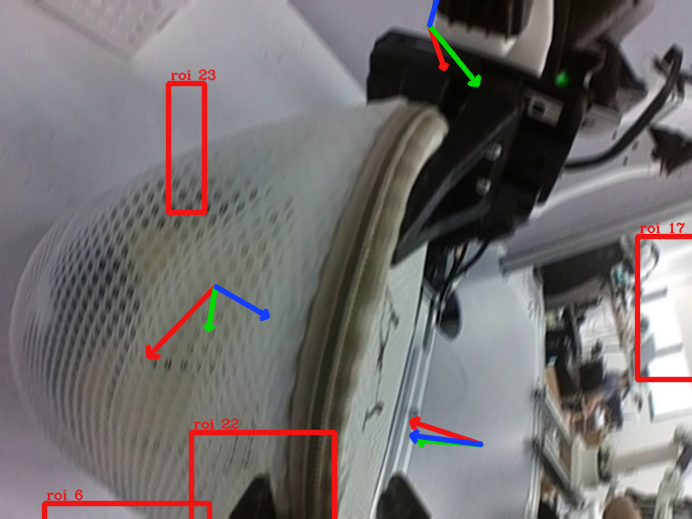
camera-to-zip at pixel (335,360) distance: 3.1 inches
